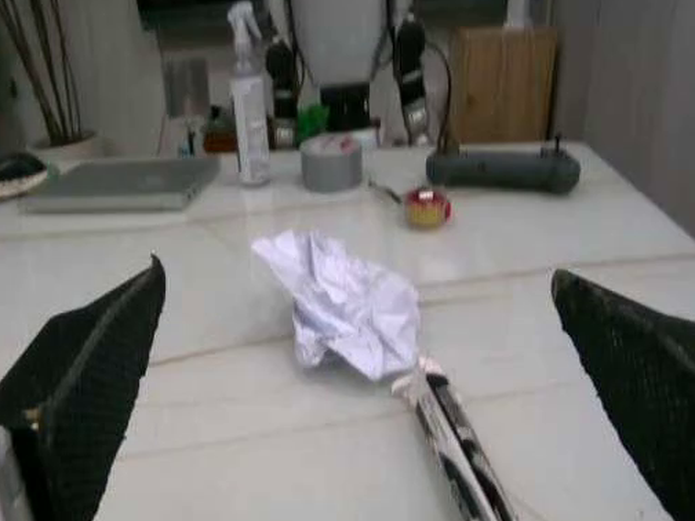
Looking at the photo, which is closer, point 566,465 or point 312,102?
point 566,465

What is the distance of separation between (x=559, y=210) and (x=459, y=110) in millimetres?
1647

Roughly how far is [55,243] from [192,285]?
0.920 ft

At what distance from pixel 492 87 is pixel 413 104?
1292 millimetres

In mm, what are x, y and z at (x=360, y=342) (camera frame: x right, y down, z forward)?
(11, 54, 395)

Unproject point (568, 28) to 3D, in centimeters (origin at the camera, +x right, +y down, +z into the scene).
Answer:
(96.2, -76.0, 203.2)

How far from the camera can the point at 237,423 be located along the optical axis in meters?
0.359

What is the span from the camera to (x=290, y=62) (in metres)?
1.024

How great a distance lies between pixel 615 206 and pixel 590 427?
0.385 meters

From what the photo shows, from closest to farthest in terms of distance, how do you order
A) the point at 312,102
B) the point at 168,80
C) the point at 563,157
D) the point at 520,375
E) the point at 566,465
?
the point at 566,465 → the point at 520,375 → the point at 563,157 → the point at 168,80 → the point at 312,102

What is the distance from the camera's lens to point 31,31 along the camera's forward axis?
7.969ft

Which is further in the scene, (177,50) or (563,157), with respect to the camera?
(177,50)

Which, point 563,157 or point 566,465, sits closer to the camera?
point 566,465

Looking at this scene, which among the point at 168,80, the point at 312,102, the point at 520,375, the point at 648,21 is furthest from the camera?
the point at 312,102

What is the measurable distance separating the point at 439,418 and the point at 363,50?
2.426ft

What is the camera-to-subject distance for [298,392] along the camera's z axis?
0.386 metres

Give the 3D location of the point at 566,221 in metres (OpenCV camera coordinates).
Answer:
(0.291, -0.039, 0.620)

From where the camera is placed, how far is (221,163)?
0.888m

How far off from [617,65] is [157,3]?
83.34 inches

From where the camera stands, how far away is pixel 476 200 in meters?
0.689

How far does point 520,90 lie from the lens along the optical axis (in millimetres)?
2154

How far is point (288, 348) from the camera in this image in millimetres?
433

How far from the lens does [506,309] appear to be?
471 millimetres
